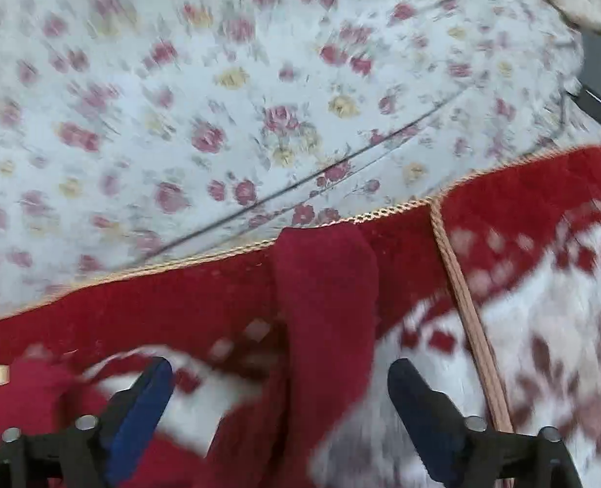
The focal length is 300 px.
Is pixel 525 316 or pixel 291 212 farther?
pixel 291 212

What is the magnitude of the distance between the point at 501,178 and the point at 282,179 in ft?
0.696

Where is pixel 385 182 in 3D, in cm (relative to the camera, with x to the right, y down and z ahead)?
(8.2, -6.0, 27.9)

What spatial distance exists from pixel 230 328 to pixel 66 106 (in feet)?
0.905

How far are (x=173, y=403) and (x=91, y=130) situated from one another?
0.254m

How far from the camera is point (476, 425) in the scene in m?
0.062

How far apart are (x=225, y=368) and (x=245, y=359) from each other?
16mm

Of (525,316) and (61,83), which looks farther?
(61,83)

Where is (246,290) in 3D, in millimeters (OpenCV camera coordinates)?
(-46, 40, 251)

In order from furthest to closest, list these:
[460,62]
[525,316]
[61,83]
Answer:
[460,62] → [61,83] → [525,316]

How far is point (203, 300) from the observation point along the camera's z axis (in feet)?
0.810

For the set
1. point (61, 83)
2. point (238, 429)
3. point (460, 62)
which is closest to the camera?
point (238, 429)

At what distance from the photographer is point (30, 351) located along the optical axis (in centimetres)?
20.0

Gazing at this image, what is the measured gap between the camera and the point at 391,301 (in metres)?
0.232

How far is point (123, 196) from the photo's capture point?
0.240 m

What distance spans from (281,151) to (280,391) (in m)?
0.192

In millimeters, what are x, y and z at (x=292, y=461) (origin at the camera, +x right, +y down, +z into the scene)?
(-3, 128, 143)

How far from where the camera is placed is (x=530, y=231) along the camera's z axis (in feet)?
0.684

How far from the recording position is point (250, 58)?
0.781ft

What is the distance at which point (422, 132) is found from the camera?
263mm

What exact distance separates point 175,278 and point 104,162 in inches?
5.25

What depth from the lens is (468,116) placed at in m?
0.263

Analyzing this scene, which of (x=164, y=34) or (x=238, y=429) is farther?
(x=164, y=34)
